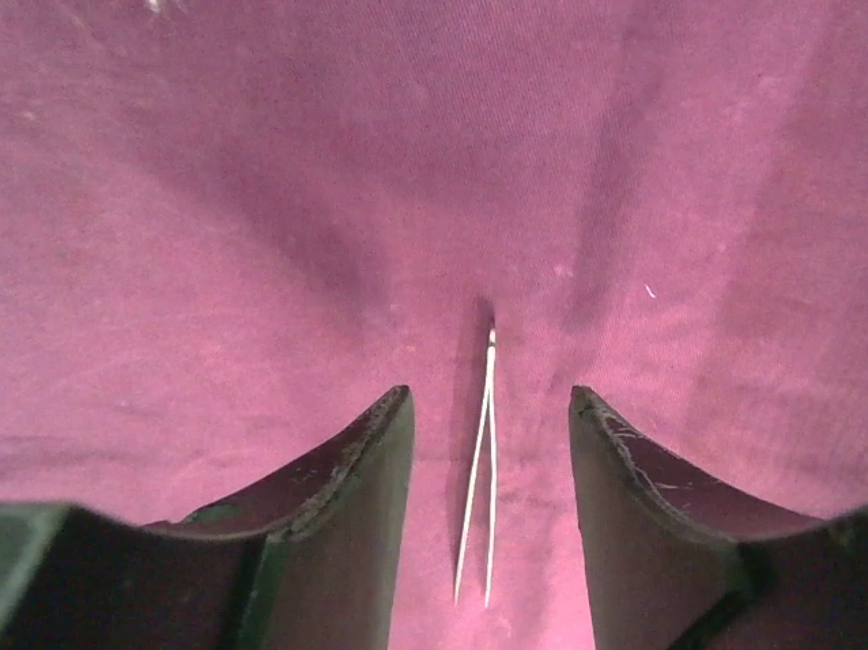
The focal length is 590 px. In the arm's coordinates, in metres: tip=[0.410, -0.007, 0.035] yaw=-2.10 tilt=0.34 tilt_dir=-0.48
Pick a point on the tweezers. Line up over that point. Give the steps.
Tweezers: at (487, 390)
Spot straight below the gripper: (492, 363)
Error right in the picture ≈ -0.001 m
Error up in the picture ≈ -0.010 m
Picture right, in the arm's axes = (cos(yaw), sin(yaw)) = (cos(-2.10), sin(-2.10)) = (-0.505, -0.863)
Picture up, in the arm's axes = (-sin(yaw), cos(yaw)) = (0.863, -0.505)
Move = error right × picture right + error up × picture up = -0.001 × (-0.505, -0.863) + (-0.010) × (0.863, -0.505) = (-0.008, 0.006) m
Target = tip + move = (0.410, -0.007) + (-0.008, 0.006) = (0.402, -0.001) m
Length of the move = √((-0.008)² + 0.006²) = 0.010 m
Lined up to begin with (within 0.02 m)? 0.010 < 0.02, so yes
